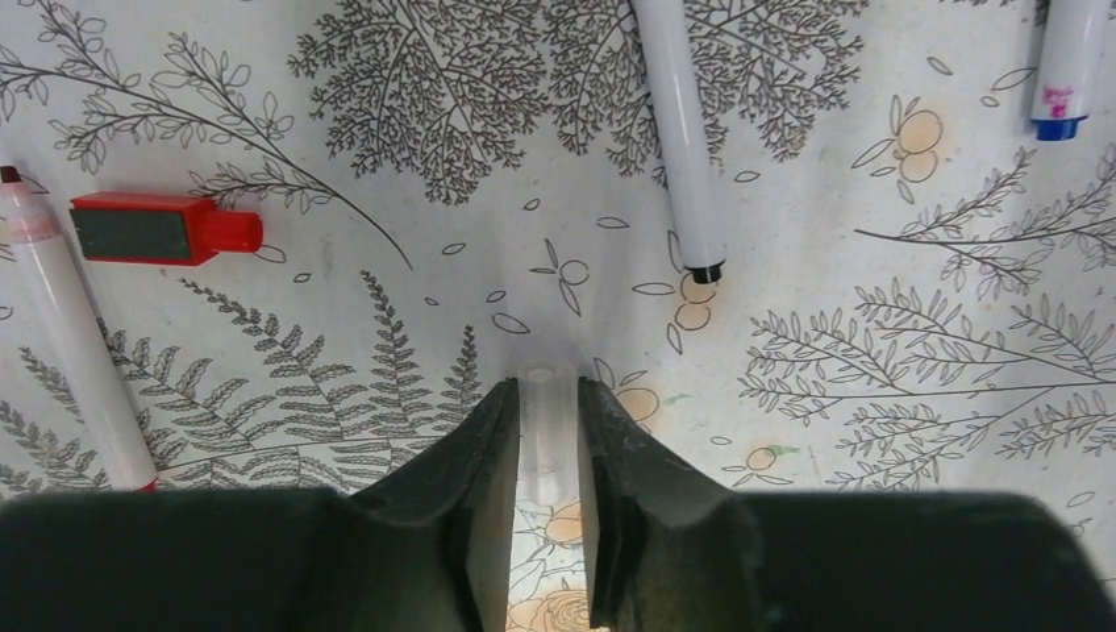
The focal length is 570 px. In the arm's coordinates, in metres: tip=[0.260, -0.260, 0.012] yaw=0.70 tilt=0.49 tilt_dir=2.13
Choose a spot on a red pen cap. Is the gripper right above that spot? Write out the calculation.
Red pen cap: at (165, 227)
Spot straight below the gripper: (551, 390)
Error right in the image: about -0.081 m
Error up in the image: about 0.048 m
Image right, in the arm's axes = (cos(yaw), sin(yaw)) = (cos(0.70), sin(0.70)) = (0.765, 0.644)
Image up, in the arm's axes = (-sin(yaw), cos(yaw)) = (-0.644, 0.765)
Move = error right * image right + error up * image up = -0.081 * (0.765, 0.644) + 0.048 * (-0.644, 0.765) = (-0.093, -0.015) m
Target = tip + move = (0.260, -0.260) + (-0.093, -0.015) = (0.167, -0.275) m
Length of the move = sqrt((-0.093)^2 + (-0.015)^2) = 0.094 m
Lined up (within 0.02 m)? 0.094 >= 0.02, so no
